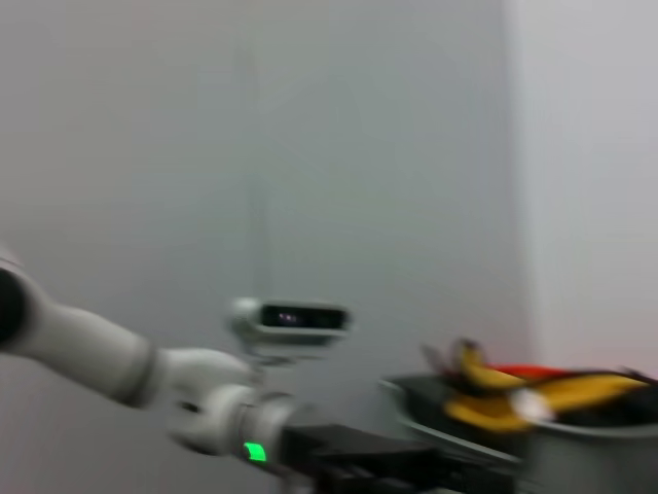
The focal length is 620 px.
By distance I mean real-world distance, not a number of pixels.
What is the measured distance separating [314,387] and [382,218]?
0.797 feet

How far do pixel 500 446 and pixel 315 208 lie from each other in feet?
1.259

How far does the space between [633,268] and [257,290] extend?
1.475 ft

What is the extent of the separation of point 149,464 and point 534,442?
46.7 centimetres

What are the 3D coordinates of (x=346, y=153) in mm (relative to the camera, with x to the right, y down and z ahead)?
(15, -129, 842)

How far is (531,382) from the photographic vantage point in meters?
0.609

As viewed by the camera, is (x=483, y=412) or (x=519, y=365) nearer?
(x=483, y=412)

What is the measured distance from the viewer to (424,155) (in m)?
0.872

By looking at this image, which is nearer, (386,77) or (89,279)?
(89,279)

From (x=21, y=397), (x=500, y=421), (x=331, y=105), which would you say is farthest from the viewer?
(x=331, y=105)

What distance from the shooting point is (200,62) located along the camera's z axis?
794mm

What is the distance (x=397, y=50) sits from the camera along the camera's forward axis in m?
0.875

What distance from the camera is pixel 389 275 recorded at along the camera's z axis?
0.843 metres

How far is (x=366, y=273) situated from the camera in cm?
83.5

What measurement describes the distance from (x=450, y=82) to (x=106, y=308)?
0.555 meters

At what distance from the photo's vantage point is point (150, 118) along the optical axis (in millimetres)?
771

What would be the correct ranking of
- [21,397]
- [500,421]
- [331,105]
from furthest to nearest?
[331,105]
[21,397]
[500,421]

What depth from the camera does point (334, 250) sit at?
0.825 meters

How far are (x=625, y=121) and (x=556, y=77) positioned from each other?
0.452 ft

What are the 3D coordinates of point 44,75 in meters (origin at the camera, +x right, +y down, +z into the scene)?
(-0.342, -0.204, 0.738)

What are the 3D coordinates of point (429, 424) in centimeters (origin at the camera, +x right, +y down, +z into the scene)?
(9.8, 18.5, 65.8)

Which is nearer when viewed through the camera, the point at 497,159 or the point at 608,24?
the point at 608,24

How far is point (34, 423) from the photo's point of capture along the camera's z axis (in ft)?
2.386
